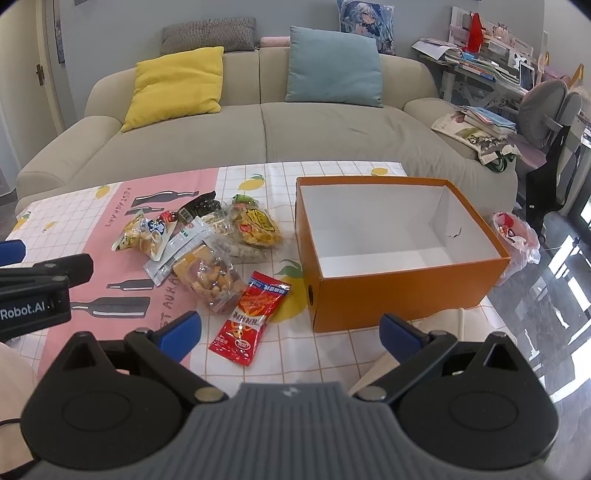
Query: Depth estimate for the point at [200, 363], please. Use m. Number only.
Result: 0.331
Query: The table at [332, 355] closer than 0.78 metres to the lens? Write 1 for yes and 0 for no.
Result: 1
